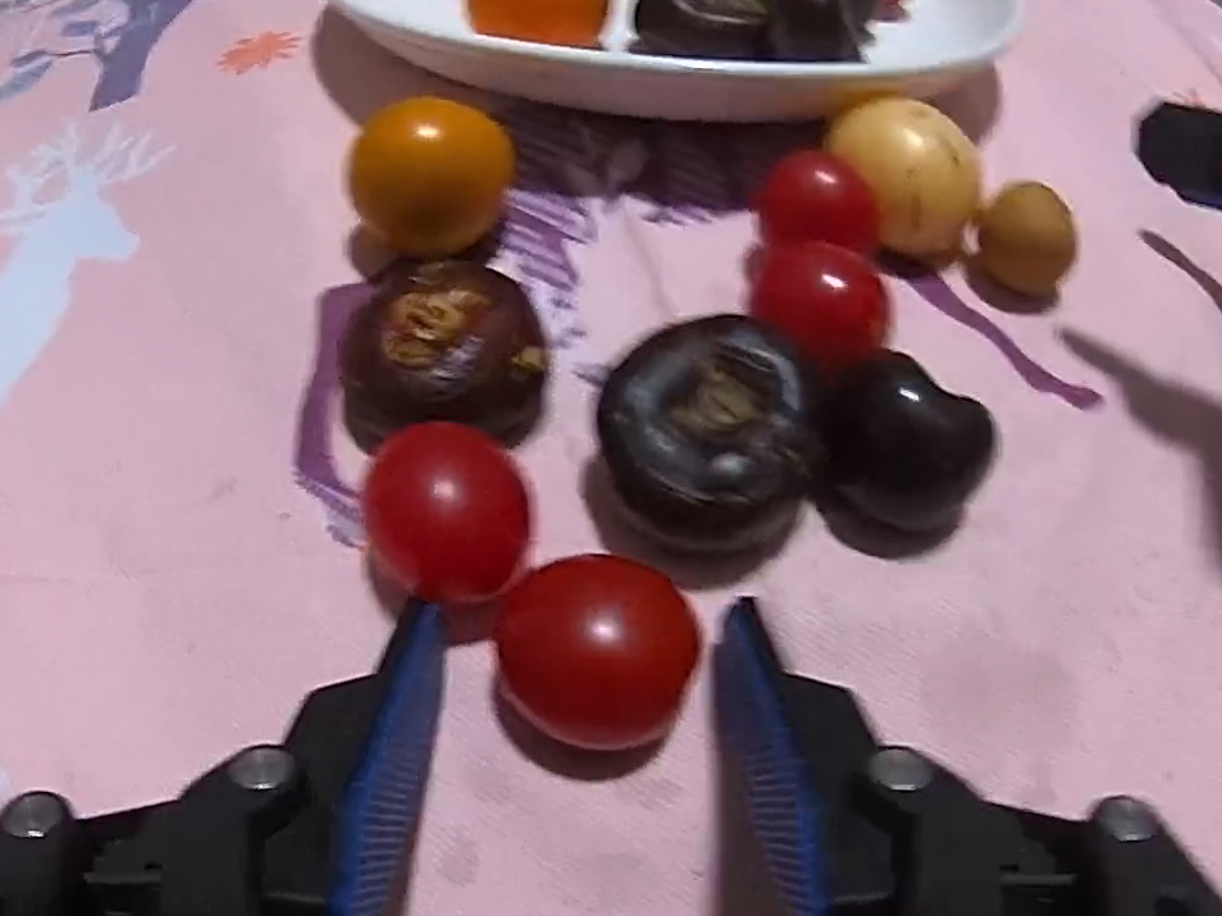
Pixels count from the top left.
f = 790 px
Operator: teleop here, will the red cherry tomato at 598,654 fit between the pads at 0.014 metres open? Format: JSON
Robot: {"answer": false}
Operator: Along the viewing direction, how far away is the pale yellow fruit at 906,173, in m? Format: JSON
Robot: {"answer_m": 0.167}
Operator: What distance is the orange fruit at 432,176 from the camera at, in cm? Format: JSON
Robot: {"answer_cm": 16.3}
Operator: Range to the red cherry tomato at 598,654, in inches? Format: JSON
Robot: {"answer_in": 4.0}
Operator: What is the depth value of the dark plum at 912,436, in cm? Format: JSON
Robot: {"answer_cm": 12.6}
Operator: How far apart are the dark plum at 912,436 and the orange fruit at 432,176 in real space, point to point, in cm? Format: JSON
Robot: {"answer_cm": 11.1}
